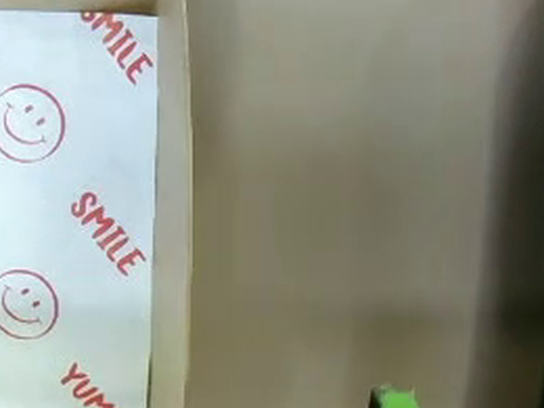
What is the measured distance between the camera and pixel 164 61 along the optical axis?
0.516 feet

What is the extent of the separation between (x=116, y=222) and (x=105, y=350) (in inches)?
1.25

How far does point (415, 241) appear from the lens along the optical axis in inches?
6.95

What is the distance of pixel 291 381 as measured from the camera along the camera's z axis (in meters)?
0.183

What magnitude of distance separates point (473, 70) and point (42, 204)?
10.2 centimetres

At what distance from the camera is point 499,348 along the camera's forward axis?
0.606 feet

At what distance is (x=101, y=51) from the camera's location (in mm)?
157

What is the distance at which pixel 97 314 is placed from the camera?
0.172 m

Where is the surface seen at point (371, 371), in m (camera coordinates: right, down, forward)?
(0.025, 0.041, 0.183)

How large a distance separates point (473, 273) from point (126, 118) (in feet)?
0.294

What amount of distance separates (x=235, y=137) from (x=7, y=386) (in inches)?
3.25

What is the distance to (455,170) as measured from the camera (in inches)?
6.83

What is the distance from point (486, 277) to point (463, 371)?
25mm

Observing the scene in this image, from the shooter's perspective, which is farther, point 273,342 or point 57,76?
point 273,342

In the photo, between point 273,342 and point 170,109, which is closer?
point 170,109

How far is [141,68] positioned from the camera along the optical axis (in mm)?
158

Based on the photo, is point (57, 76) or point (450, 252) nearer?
point (57, 76)

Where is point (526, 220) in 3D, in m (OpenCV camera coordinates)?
(0.062, 0.004, 0.178)

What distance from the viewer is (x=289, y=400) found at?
0.603 ft

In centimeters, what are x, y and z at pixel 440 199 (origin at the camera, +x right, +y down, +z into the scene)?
(4.0, -0.1, 17.5)

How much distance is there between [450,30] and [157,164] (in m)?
0.072
